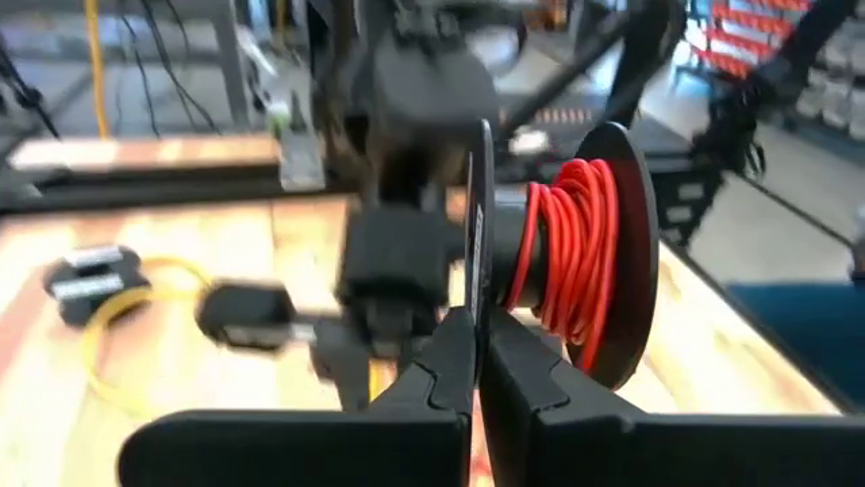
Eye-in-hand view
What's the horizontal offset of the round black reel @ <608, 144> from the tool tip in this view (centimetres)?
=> right by 4 cm
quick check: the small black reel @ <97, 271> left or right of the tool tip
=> left
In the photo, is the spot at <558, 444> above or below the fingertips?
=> below
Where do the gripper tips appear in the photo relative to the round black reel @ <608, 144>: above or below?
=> below
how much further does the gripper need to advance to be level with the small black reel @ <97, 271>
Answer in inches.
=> about 9 in
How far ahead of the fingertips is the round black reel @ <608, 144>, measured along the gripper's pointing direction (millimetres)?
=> about 23 mm
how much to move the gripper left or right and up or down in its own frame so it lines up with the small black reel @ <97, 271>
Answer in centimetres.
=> left by 29 cm, then down by 9 cm
